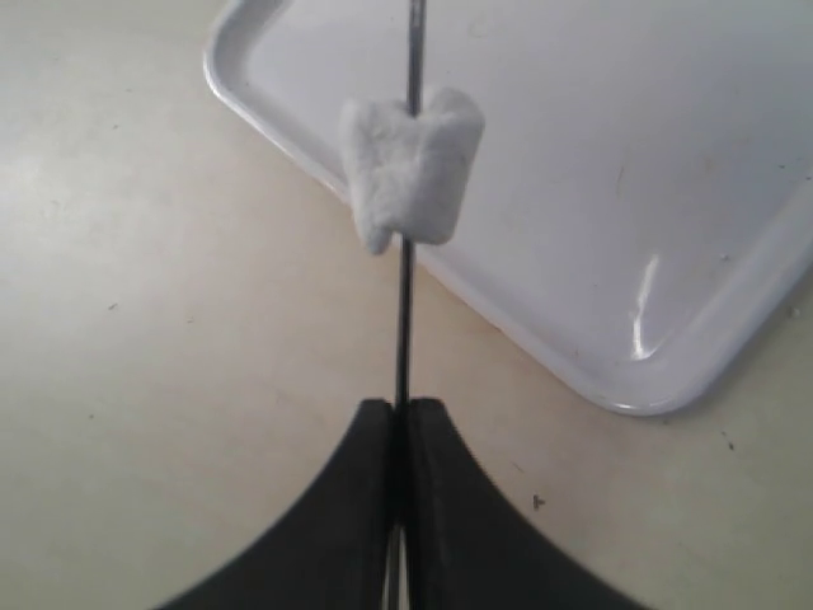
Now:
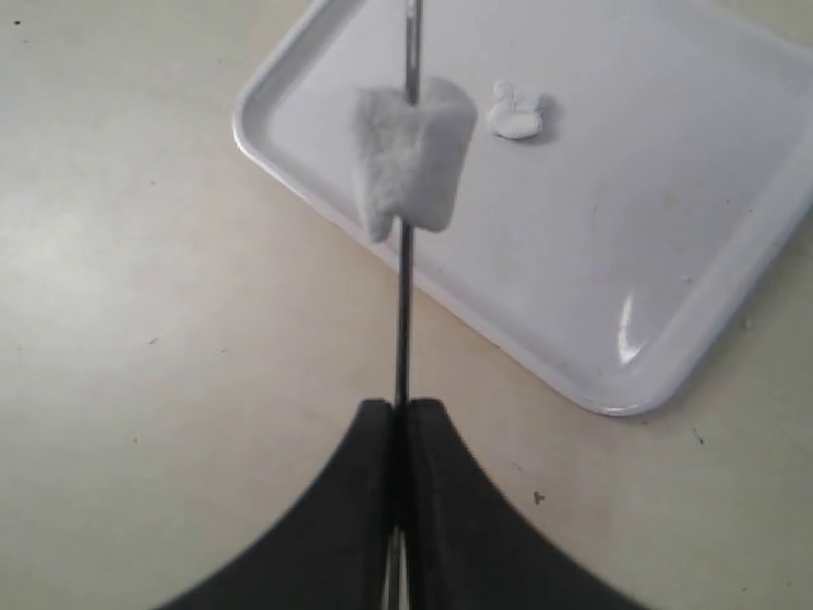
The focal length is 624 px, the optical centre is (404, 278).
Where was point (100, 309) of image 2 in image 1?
[56, 270]
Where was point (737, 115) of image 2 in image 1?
[796, 61]
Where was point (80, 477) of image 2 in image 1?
[34, 455]
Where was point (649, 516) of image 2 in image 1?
[665, 529]
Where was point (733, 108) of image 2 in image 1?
[792, 54]
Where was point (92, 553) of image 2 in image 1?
[46, 538]
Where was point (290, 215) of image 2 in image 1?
[268, 169]
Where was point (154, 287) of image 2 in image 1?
[115, 247]
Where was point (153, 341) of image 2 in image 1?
[113, 308]
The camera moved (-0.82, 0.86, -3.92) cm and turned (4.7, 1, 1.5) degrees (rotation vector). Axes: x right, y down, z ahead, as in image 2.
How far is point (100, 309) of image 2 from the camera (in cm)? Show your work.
Same point in image 1: (56, 270)
Lens distortion: small
Corrected for the turn = (56, 270) rotated by (-4.7, -1, -1.5) degrees = (41, 331)
Parallax in x = 41 - 100 = -59 px
Pixels from centre = 41 - 404 = -363 px
Depth = (focal length * move right - pixels from centre * move ahead) / parallax = (624 * (-0.82) - (-363) * (-3.92)) / (-59) = (-511.68 - 1422.96) / (-59) = -1934.64 / (-59) = 32.8 cm
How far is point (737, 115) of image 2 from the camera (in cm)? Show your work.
Same point in image 1: (796, 61)
Lens distortion: small
Corrected for the turn = (796, 61) rotated by (-4.7, -1, -1.5) degrees = (767, 109)
Parallax in x = 767 - 737 = 30 px
Pixels from centre = 767 - 404 = 363 px
Depth = (focal length * move right - pixels from centre * move ahead) / parallax = (624 * (-0.82) - 363 * (-3.92)) / 30 = (-511.68 - (-1422.96)) / 30 = 911.28 / 30 = 30.4 cm
